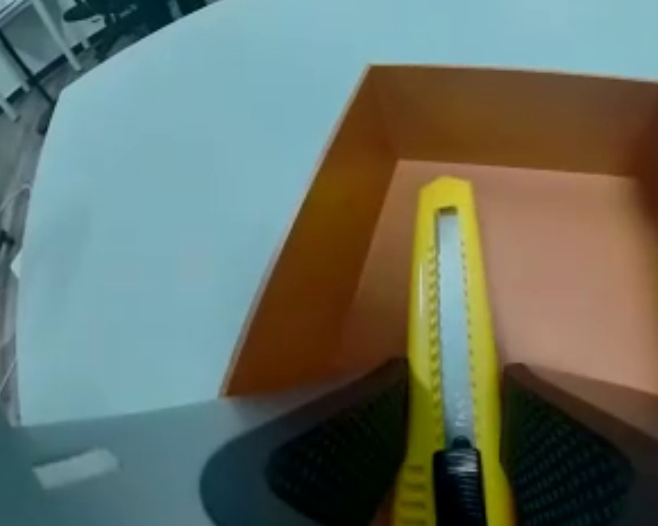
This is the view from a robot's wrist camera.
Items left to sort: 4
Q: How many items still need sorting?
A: There are 4 items left to sort.
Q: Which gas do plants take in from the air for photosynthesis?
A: Carbon dioxide
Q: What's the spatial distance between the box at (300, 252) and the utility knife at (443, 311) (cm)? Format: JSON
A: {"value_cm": 4.8}
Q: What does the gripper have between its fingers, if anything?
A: It is holding a yellow utility knife.
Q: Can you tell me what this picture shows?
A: A gripper with dark textured fingers holds a yellow utility knife over an open orange-brown box on a pale table.
